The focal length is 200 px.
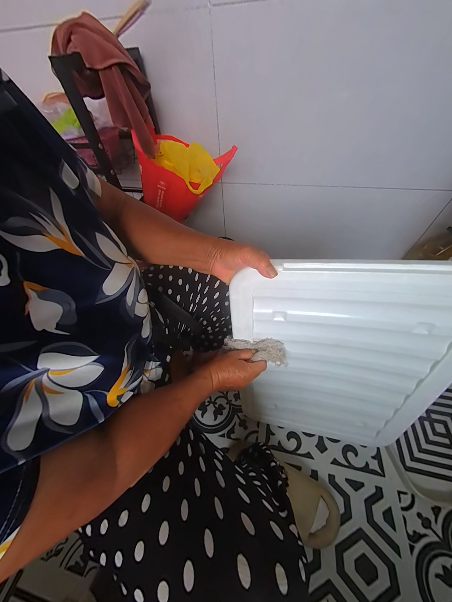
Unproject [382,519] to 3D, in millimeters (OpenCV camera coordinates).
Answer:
(382, 533, 499)

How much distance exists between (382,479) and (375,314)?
0.532 metres

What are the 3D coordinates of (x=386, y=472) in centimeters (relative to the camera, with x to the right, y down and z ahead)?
(43.0, 46.1, 54.9)

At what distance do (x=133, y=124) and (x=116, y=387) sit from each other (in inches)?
23.58

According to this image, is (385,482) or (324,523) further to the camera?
(385,482)

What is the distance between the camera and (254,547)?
0.188 meters

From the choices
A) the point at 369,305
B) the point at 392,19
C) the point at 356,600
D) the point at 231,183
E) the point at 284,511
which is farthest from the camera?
the point at 231,183

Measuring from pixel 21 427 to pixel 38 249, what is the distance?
141mm

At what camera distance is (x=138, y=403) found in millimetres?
286

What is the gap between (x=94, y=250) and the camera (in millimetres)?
236

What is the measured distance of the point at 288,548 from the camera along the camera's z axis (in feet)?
0.655

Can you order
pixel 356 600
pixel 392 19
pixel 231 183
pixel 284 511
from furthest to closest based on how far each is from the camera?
pixel 231 183 > pixel 392 19 > pixel 356 600 > pixel 284 511

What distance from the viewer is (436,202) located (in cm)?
69.1

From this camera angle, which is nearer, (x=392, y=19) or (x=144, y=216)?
(x=144, y=216)

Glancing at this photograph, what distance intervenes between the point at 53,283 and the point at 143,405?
0.627ft

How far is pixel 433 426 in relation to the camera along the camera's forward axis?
1.987 ft

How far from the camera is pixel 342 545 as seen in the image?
476 mm

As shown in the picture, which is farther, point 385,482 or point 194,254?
point 385,482

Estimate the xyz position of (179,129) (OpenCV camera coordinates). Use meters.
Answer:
(-0.162, -0.602, 0.718)

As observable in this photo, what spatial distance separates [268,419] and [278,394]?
14.1 centimetres

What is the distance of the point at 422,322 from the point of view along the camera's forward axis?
31.3 centimetres

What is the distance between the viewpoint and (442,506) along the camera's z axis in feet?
1.637

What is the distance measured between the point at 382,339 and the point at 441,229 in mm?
668
